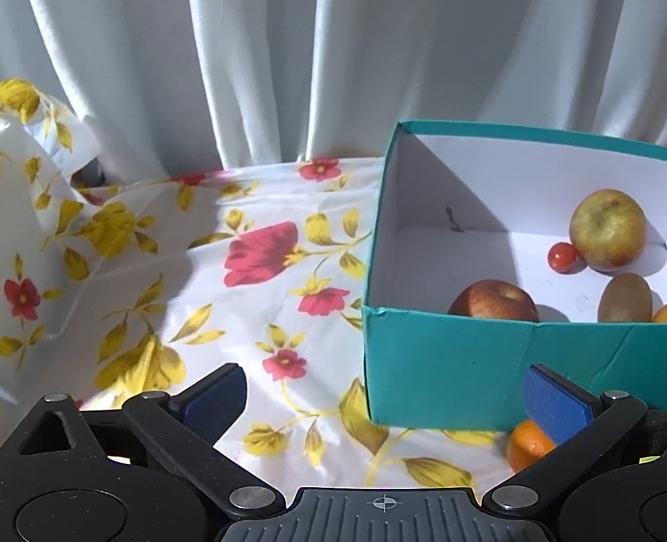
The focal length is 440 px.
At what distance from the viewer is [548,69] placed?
422mm

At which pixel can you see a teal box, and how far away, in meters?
(459, 368), 0.210 meters

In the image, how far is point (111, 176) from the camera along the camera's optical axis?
471 millimetres

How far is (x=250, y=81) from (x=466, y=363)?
33.6 centimetres

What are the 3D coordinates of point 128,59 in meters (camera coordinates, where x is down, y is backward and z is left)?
(-0.224, -0.408, 0.227)

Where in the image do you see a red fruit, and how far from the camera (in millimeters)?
(494,301), 257 millimeters

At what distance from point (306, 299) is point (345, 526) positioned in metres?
0.298

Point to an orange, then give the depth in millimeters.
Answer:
(526, 444), 213 millimeters

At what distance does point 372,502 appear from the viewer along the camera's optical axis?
0.200ft

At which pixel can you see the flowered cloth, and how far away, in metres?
(144, 285), 0.380 metres

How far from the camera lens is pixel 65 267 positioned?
1.240ft

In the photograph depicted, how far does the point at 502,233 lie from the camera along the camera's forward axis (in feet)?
1.277

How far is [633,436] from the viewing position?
71 millimetres

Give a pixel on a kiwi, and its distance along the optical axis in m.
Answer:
(626, 297), 0.275 m

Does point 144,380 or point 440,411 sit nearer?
point 440,411

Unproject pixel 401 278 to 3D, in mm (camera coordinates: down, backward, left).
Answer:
(6, -360, -55)

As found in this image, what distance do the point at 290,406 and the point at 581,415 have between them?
8.50 inches

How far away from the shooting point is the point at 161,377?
0.305m

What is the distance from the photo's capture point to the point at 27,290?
329 millimetres

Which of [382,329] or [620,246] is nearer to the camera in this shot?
[382,329]

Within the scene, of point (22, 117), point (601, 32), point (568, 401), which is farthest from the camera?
point (601, 32)

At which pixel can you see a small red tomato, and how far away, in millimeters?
(561, 256), 336 millimeters

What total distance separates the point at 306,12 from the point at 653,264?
0.411m
